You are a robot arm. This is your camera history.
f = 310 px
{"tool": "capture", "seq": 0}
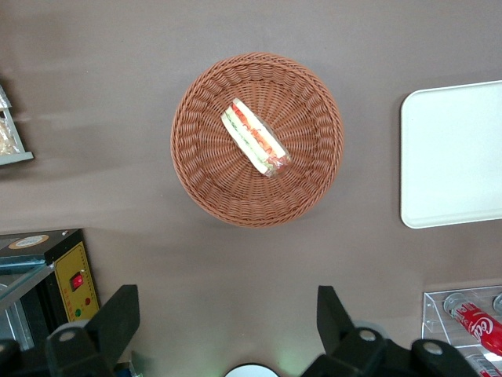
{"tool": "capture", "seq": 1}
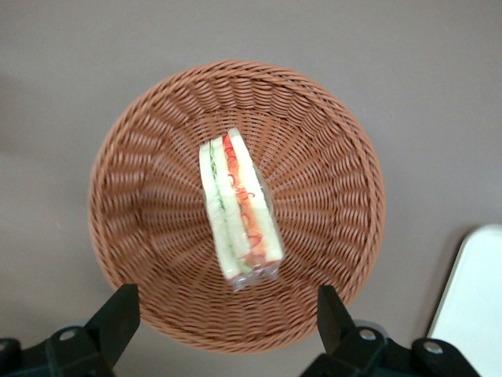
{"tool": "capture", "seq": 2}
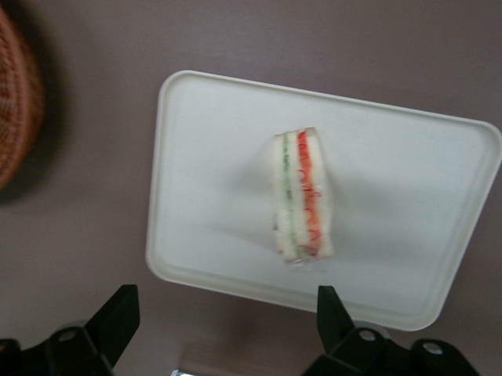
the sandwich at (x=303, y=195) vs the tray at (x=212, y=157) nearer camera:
The sandwich
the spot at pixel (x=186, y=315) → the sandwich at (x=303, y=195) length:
254 mm
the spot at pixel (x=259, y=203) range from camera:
374 mm
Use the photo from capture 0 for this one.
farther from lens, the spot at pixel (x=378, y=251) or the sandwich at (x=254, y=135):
The spot at pixel (x=378, y=251)
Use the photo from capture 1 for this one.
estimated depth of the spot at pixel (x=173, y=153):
336 mm
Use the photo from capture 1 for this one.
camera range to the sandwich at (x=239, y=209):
250 mm
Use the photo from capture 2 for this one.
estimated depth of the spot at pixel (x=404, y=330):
395 mm
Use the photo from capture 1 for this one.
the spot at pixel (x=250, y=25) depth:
332 mm
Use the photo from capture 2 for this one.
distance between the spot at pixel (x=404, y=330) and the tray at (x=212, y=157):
332 mm
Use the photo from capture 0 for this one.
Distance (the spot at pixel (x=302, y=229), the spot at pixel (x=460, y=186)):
319 mm
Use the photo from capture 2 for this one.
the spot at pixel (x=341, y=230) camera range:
371 mm
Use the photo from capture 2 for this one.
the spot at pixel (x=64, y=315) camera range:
453 mm
